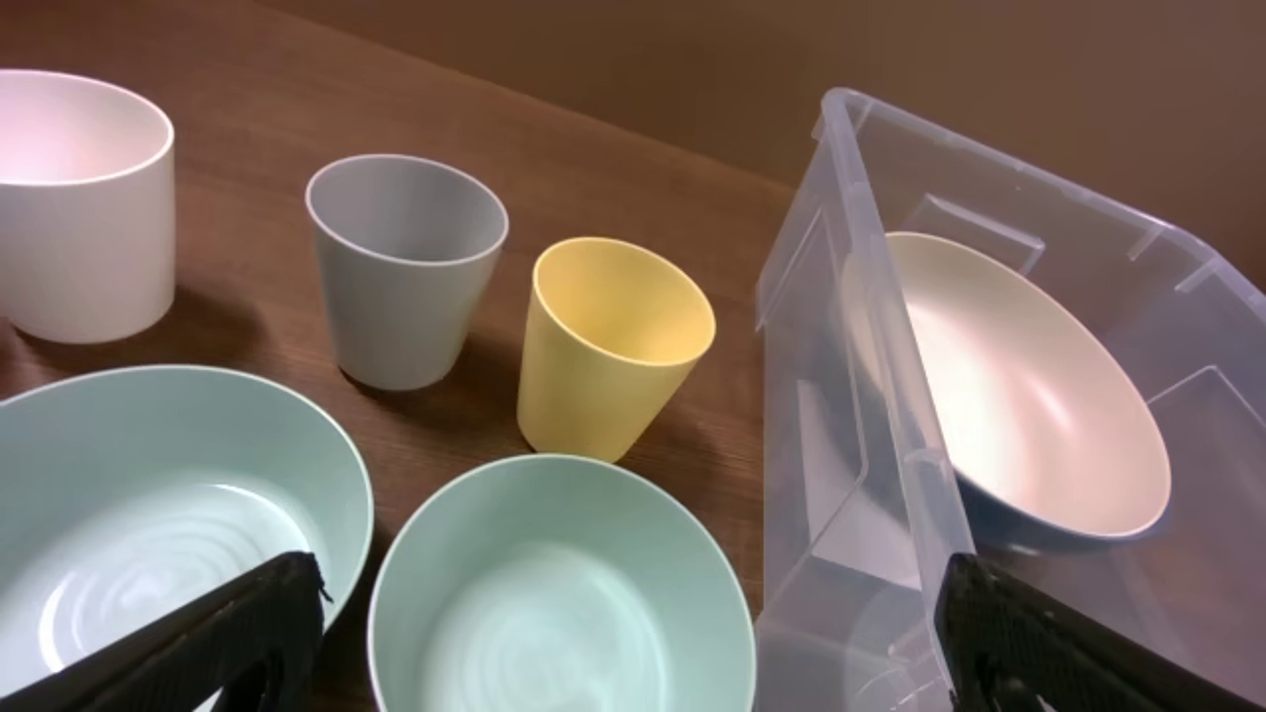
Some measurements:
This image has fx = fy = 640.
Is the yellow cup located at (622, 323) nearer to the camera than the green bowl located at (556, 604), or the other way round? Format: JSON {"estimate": "green bowl"}
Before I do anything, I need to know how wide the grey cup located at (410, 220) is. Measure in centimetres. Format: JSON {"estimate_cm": 6.9}
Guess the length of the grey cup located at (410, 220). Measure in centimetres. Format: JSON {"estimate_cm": 9.9}
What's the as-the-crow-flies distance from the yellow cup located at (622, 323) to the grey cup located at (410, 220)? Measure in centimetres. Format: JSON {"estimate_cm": 10.8}
